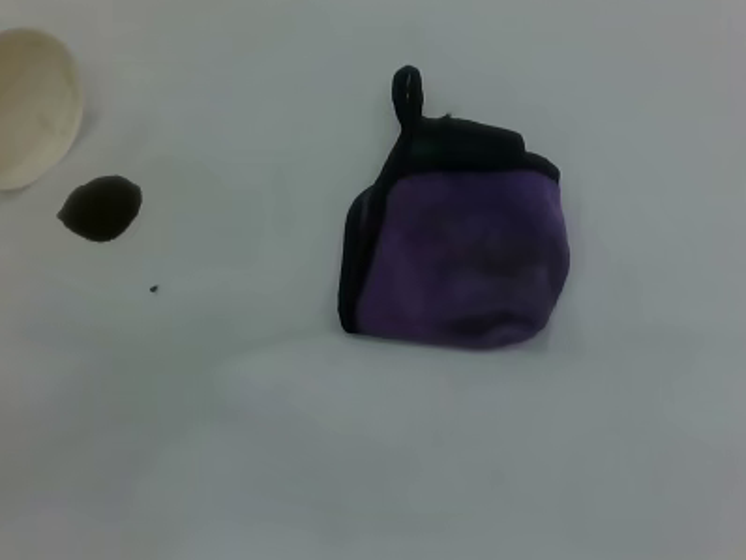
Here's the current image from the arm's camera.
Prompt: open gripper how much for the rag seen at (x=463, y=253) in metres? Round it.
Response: Approx. 0.11 m.

